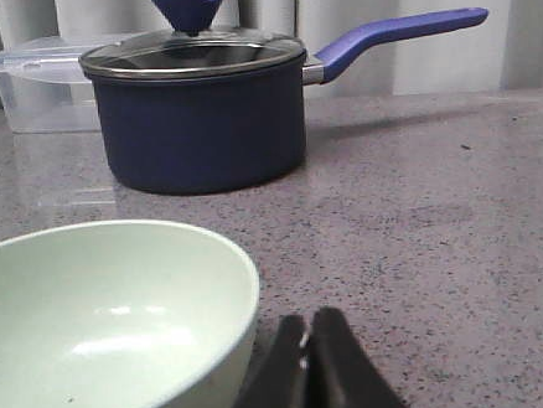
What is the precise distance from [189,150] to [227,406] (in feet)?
0.834

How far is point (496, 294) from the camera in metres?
0.291

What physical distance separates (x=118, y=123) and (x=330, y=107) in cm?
27.0

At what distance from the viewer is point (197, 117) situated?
0.404 m

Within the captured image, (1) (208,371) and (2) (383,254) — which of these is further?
(2) (383,254)

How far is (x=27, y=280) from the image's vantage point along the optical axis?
259mm

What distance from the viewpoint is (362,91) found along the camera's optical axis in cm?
68.4

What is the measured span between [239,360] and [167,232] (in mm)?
87

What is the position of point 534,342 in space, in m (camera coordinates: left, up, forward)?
(-0.112, -0.059, 0.256)

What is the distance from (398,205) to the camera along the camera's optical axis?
396 mm

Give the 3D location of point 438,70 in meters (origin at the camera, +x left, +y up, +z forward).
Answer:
(-0.184, 0.148, 0.665)

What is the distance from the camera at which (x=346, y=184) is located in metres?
0.436

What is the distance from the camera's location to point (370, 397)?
0.082 metres

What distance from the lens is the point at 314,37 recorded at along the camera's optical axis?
2.149ft

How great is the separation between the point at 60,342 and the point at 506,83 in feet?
1.872

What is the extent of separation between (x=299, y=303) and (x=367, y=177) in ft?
0.547

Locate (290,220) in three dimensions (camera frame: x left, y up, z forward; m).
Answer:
(-0.012, -0.010, 0.388)

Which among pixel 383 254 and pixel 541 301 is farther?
pixel 383 254

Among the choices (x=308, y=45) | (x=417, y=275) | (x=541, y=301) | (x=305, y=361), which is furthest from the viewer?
(x=308, y=45)

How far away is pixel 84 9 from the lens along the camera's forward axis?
0.690m

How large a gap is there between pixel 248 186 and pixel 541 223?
199 millimetres

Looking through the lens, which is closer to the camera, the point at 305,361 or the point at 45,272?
the point at 305,361

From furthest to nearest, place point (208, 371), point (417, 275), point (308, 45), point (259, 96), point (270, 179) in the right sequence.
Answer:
point (308, 45) → point (270, 179) → point (259, 96) → point (417, 275) → point (208, 371)
